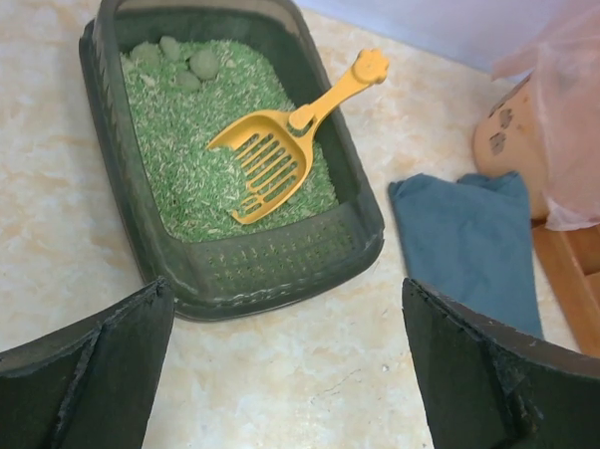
Question: To come at the handle from its side facing away from the gripper, should you approach it from its left or right, in the camera's view?
Answer: right

Question: Suppose the picture is shown in a mirror. Does the green litter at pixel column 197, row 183 then appear on the left?
Answer: no

Question: Would cropping away the left half of this picture keep the green litter in view?
Answer: no

